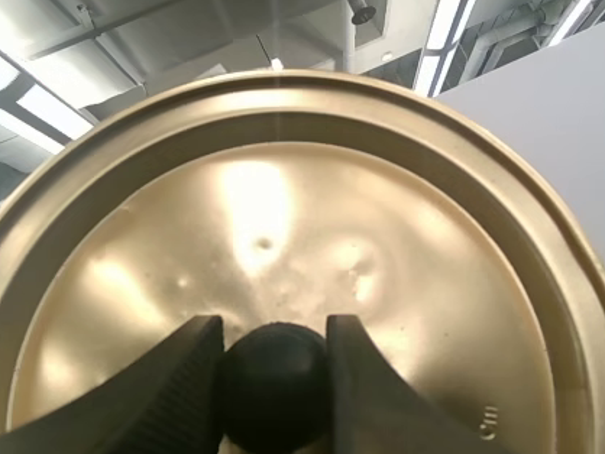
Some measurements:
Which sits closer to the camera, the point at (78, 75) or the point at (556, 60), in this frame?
The point at (556, 60)
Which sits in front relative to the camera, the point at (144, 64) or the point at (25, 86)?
The point at (25, 86)
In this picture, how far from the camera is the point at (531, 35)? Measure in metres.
2.89m
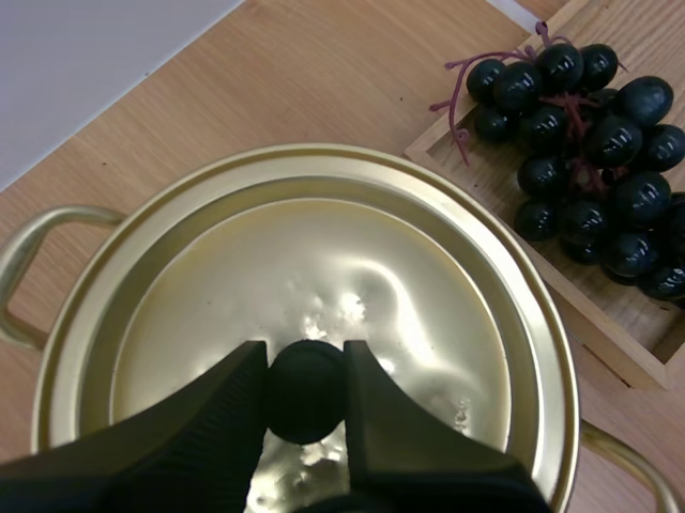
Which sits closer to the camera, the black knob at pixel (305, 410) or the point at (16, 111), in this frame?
The black knob at pixel (305, 410)
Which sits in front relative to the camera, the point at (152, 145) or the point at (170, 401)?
The point at (170, 401)
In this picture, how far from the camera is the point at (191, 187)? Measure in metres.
0.15m
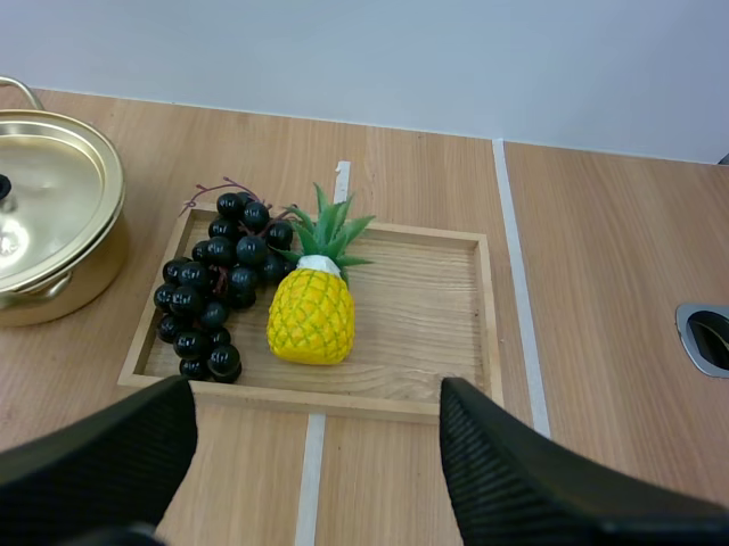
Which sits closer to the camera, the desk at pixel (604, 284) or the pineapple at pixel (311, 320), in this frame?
The pineapple
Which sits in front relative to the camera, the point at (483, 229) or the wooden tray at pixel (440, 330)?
The wooden tray at pixel (440, 330)
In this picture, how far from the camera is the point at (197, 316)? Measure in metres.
0.29m
